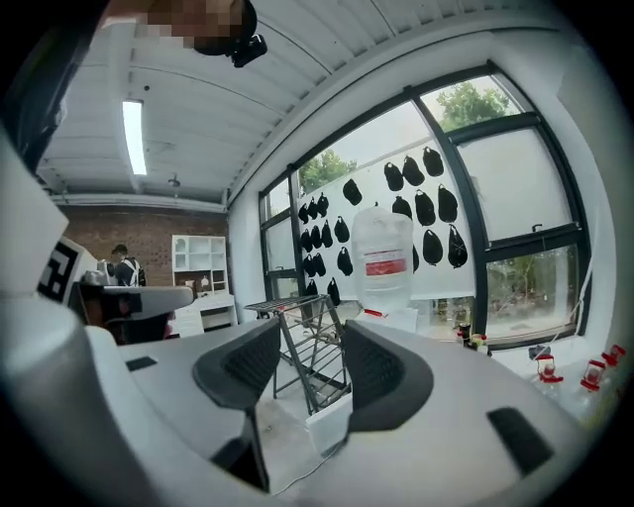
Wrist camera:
pixel [258, 246] depth beyond pixel [416, 143]: 1.51 m.
range to pixel [321, 385]: 1.08 m.
pixel [280, 293] camera range: 2.28 m.
pixel [295, 165] z-depth: 1.93 m.
pixel [321, 118] distance from pixel [254, 296]: 2.56 m.
larger camera distance pixel [254, 296] or pixel [321, 118]: Pixel [254, 296].
3D distance between pixel [321, 385] and pixel [258, 246]: 2.14 m.
